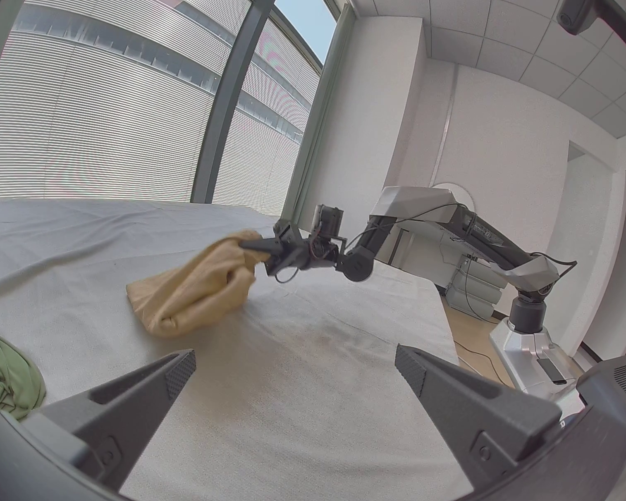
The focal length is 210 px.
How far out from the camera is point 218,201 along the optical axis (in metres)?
1.474

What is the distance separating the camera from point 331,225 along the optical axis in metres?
0.426

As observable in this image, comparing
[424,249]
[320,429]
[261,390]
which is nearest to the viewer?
[320,429]

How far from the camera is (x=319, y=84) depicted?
180.9 centimetres

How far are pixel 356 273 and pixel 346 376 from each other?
0.683ft

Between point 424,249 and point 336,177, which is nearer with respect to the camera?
point 336,177

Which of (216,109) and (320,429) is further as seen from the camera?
(216,109)

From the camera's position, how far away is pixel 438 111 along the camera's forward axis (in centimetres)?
217.7

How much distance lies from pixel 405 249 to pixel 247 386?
266.9 cm

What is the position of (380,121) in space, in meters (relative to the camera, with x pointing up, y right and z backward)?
(1.228, 0.669, -1.838)

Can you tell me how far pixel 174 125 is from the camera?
3.344 ft

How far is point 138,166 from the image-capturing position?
92.1 cm

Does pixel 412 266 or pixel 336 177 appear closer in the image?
pixel 336 177

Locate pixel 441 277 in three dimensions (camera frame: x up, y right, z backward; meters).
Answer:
(-0.344, 1.620, -2.502)

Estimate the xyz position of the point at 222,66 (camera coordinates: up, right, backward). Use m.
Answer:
(1.264, -0.592, -1.089)

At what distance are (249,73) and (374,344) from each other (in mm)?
1777

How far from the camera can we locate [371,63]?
1.740 m

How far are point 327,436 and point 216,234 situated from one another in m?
0.730

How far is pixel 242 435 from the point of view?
0.599 feet

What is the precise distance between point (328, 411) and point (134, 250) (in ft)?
1.823

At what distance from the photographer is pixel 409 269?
8.640ft

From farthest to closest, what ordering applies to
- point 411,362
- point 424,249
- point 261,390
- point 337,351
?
point 424,249
point 337,351
point 261,390
point 411,362

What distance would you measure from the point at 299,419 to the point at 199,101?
1.623 metres
